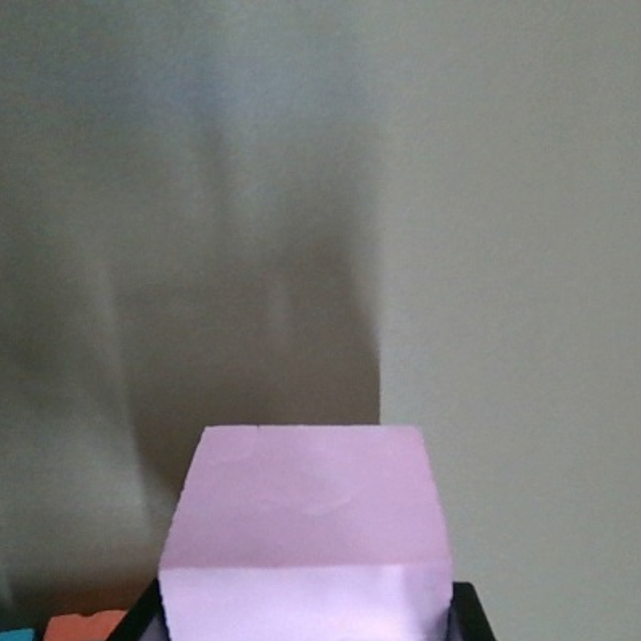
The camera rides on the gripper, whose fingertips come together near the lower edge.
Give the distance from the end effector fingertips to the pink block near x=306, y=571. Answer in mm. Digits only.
41
